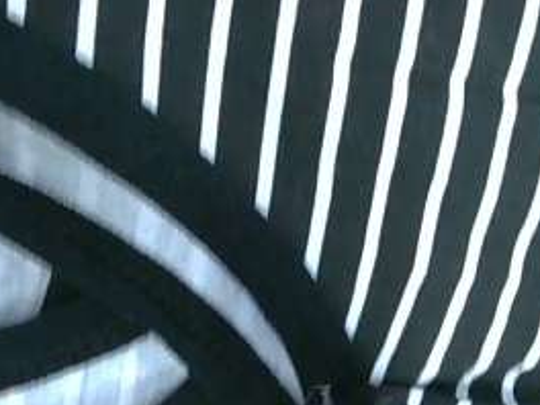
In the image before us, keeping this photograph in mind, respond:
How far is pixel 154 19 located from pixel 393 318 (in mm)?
67

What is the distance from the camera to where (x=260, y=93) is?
14.3cm

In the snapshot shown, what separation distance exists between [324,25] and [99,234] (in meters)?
0.052

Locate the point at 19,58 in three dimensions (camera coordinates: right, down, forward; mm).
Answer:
(-38, -22, 135)

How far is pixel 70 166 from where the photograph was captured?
139 millimetres

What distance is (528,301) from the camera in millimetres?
154

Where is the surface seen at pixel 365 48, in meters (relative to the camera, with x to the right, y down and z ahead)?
(0.017, -0.027, 0.144)

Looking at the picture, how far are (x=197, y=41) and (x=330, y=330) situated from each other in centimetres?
5.6

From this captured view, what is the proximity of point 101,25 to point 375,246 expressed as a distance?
6.0cm

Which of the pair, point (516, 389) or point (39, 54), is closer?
point (39, 54)

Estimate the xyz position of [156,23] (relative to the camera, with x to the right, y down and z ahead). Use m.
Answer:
(-0.018, -0.028, 0.139)

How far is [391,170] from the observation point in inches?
5.80

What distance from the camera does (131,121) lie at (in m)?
0.139

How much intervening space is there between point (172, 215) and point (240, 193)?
12 millimetres

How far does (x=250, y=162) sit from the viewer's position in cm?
14.5

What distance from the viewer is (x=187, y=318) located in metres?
0.144

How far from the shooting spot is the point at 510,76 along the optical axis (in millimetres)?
147

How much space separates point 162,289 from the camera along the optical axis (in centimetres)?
14.3
